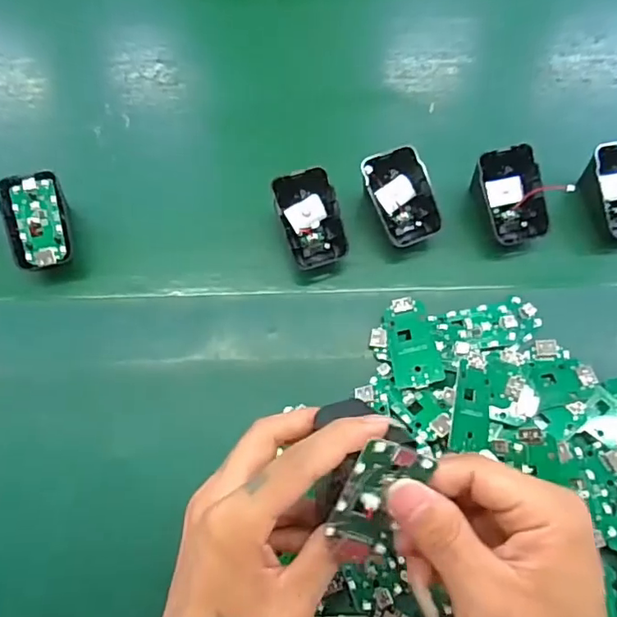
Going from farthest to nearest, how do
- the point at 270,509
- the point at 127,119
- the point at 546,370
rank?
the point at 127,119, the point at 546,370, the point at 270,509

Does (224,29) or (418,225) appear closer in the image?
(418,225)

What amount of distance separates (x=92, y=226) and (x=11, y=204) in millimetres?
58

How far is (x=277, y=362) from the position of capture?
0.376 metres

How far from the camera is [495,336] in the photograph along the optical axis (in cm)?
37.8

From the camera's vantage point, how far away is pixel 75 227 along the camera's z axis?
1.389 ft

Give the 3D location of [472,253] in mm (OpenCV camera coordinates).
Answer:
(127, -42, 433)

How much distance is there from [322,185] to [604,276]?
0.759ft

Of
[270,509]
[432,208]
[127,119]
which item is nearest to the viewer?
[270,509]

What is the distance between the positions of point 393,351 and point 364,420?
138 millimetres

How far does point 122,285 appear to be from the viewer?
41.3 cm

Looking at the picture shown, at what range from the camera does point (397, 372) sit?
0.365 m

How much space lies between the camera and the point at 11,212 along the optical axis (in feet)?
1.294

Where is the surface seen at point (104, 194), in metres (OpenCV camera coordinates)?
(-0.167, -0.091, 0.441)

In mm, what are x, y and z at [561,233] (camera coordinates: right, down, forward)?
(198, -57, 437)

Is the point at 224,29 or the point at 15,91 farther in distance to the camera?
the point at 224,29

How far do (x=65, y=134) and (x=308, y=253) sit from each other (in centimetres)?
23.2

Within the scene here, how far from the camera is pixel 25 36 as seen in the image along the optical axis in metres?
0.505

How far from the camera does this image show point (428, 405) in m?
0.352

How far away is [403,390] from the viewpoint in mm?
359

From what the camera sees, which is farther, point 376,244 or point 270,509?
point 376,244

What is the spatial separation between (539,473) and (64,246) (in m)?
0.359

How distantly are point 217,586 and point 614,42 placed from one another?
21.38 inches
